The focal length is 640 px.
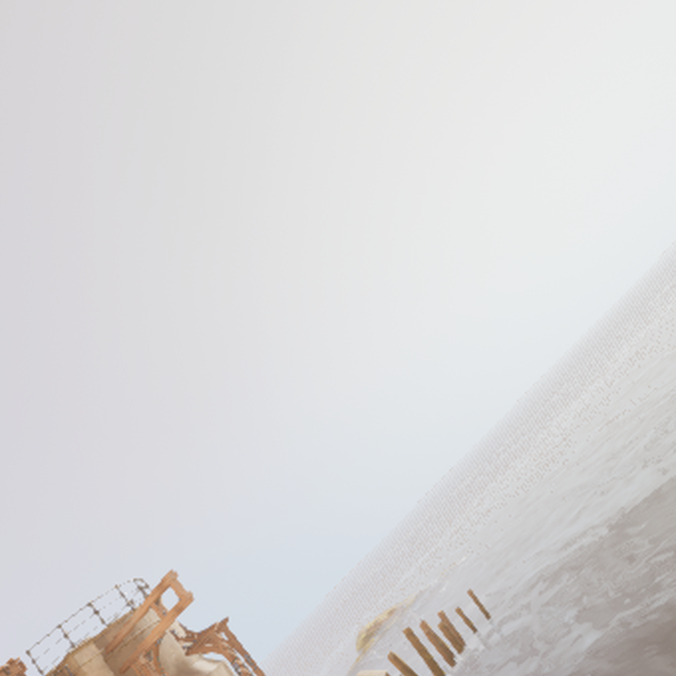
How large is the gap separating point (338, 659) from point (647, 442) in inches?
1989

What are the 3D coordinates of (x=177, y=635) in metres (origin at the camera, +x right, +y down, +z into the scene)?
(-5.09, 9.59, 21.72)

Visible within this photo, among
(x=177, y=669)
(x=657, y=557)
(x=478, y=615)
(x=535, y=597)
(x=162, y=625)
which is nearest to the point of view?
(x=657, y=557)

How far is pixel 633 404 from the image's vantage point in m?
41.6

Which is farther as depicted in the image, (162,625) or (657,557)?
(162,625)

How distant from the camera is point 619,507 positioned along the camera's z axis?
2448cm

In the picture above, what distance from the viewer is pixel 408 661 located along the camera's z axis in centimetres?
3558

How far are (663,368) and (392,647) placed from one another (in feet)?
86.1

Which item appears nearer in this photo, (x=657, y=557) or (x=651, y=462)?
(x=657, y=557)

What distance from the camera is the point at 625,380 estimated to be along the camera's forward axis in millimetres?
56011

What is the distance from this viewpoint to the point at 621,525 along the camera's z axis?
73.6 feet

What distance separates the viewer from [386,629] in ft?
148

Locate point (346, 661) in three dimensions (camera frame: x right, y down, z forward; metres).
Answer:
(1.14, 29.72, 60.95)

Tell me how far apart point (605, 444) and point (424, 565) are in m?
40.6

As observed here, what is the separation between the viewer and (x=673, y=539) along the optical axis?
57.0 ft

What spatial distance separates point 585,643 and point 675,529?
161 inches

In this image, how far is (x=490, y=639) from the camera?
990 inches

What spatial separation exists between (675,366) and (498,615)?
2195 centimetres

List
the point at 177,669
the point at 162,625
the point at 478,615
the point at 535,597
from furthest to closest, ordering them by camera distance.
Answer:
the point at 478,615
the point at 535,597
the point at 177,669
the point at 162,625

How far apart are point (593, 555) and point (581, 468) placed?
17.3 meters

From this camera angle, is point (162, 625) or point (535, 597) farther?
point (535, 597)

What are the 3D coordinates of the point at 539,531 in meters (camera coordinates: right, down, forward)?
(10.84, 10.19, 33.77)

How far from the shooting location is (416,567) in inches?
3166
